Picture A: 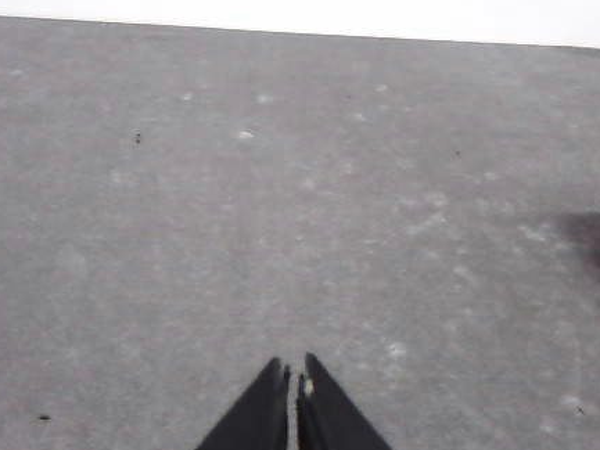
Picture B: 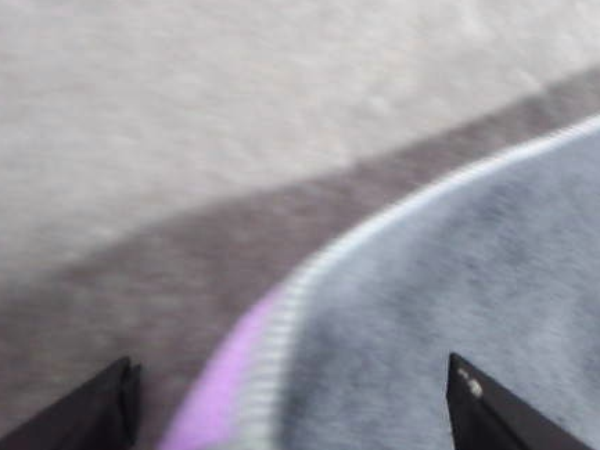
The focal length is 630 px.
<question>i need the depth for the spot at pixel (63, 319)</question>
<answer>12.4 cm</answer>
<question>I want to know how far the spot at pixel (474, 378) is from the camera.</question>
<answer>11.6 cm</answer>
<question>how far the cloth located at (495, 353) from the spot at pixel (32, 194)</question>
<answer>12.5 cm</answer>
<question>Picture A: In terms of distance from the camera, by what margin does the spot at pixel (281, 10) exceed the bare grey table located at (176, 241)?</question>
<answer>33.4 cm</answer>
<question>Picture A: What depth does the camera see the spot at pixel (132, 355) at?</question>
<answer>27.9 cm</answer>
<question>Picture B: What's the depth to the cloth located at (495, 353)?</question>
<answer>17.5 cm</answer>
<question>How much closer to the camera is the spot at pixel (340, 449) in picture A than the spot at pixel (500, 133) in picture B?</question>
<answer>10.6 cm</answer>
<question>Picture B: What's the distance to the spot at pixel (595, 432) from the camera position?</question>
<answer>19.1 cm</answer>
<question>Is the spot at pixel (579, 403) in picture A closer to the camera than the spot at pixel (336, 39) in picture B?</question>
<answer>No</answer>
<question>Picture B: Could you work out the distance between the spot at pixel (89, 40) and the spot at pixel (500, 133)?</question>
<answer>12.4 cm</answer>
